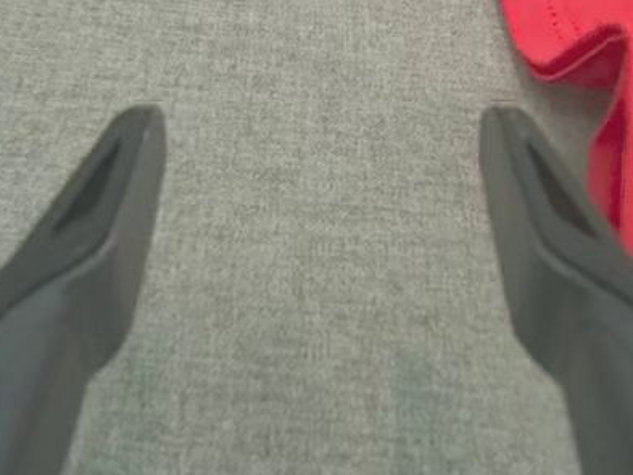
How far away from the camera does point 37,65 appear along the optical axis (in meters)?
0.17

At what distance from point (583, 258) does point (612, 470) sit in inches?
0.75

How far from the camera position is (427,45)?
17.9 cm

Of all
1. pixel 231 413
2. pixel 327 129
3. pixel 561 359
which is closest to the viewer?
pixel 561 359

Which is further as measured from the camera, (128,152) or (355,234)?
(355,234)

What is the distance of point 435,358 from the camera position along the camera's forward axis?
0.15m

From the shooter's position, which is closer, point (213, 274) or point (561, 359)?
point (561, 359)

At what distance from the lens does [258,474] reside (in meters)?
0.14

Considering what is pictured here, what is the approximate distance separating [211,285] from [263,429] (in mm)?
27

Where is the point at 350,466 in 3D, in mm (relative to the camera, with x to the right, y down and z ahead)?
(6, 37, 139)

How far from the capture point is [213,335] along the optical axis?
145mm

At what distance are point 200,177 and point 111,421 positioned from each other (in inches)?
1.90

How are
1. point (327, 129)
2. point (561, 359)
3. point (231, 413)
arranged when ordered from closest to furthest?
1. point (561, 359)
2. point (231, 413)
3. point (327, 129)

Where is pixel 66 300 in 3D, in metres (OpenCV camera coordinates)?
(-0.024, 0.006, 0.078)

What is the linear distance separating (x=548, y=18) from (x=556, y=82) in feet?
0.07

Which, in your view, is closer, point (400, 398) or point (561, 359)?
point (561, 359)

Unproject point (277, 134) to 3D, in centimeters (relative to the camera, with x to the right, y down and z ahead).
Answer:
(-0.8, -2.2, 16.4)

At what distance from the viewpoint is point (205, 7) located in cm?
17.9

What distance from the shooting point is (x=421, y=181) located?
0.16 meters

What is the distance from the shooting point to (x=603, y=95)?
0.575ft

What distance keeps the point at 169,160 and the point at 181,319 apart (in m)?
0.03

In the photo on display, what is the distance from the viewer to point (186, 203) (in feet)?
0.51

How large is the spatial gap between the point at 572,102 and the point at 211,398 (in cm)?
10.0
